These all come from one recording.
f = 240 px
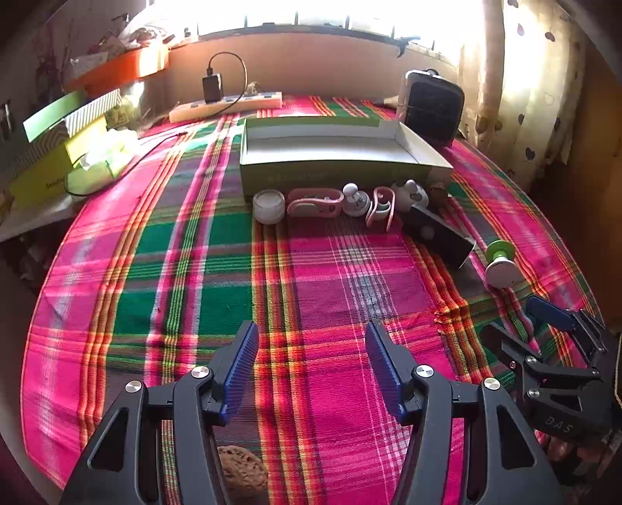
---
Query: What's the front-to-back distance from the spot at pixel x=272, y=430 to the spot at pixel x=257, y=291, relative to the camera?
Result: Something like 2.2 in.
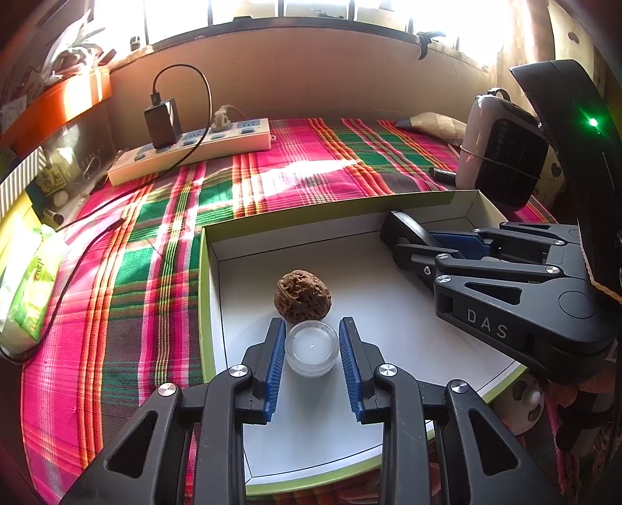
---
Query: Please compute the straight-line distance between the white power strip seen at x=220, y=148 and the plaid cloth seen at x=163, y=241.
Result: Best guess: 6.2 in.
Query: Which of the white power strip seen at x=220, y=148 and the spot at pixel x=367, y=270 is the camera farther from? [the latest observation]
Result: I think the white power strip seen at x=220, y=148.
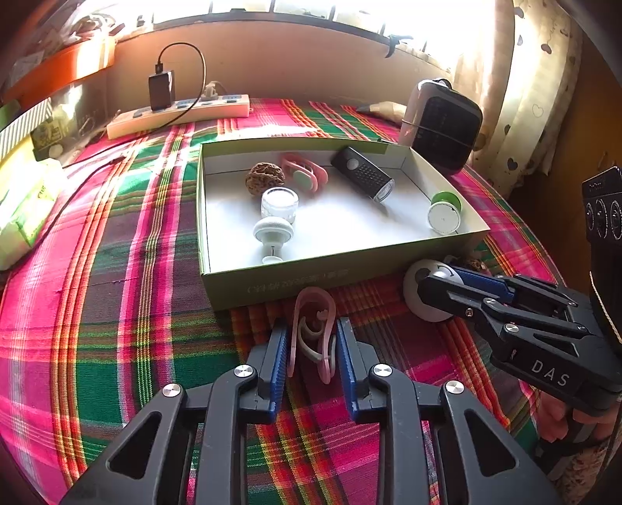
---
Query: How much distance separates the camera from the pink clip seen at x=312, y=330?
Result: Looks like 4.9 in.
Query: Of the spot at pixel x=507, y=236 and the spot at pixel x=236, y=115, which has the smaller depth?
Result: Going with the spot at pixel x=507, y=236.
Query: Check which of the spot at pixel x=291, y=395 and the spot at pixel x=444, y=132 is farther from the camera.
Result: Looks like the spot at pixel x=444, y=132.
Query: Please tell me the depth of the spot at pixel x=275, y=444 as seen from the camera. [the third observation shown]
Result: 3.6 in from the camera.
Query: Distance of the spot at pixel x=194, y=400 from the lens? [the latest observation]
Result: Estimated at 2.5 in.
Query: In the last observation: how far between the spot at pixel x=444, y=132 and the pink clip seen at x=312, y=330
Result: It's about 12.2 in.
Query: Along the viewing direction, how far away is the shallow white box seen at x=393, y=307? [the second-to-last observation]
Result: I'd estimate 5.7 in.
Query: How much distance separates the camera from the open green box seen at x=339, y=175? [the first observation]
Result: Approximately 8.7 in.
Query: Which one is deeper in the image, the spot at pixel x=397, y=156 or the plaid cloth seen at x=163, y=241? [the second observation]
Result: Probably the spot at pixel x=397, y=156.
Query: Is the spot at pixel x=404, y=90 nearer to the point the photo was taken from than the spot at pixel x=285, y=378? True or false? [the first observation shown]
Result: False.
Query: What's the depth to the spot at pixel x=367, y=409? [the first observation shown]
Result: I'd estimate 4.5 in.
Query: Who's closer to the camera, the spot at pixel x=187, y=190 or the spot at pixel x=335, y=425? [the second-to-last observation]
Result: The nearer one is the spot at pixel x=335, y=425.
